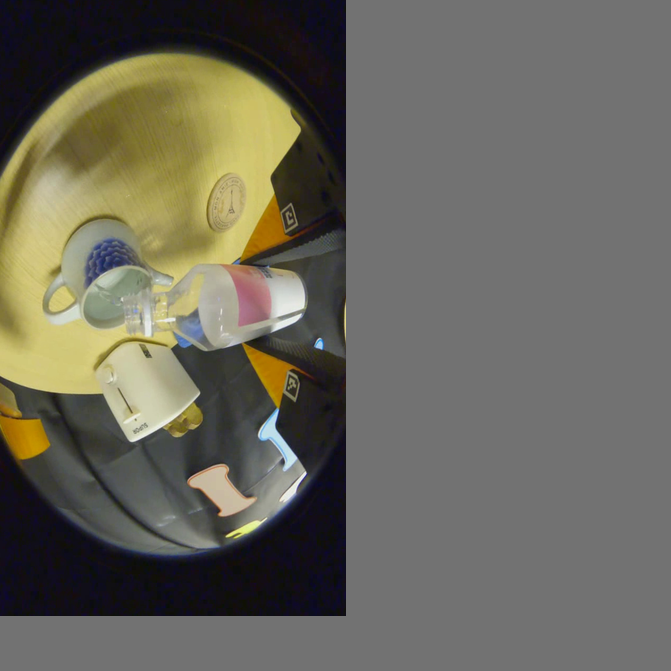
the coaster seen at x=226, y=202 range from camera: 0.200 m
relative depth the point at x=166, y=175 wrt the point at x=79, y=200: 0.026 m
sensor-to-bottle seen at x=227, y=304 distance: 0.086 m
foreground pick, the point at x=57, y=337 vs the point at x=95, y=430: the point at x=57, y=337
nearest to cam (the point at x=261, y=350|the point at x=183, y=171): the point at x=261, y=350
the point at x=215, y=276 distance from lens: 0.093 m
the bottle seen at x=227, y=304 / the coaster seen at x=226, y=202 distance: 0.198 m
